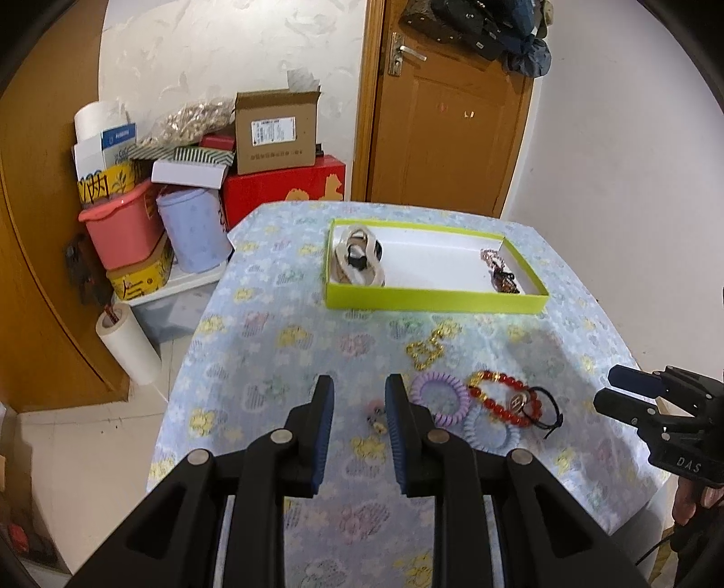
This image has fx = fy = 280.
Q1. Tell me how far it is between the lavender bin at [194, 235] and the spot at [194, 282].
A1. 14.2 centimetres

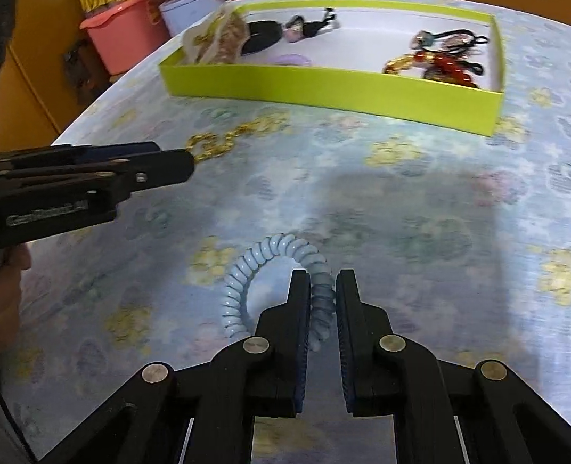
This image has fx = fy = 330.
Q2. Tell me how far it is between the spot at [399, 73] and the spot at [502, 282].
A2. 17.6 centimetres

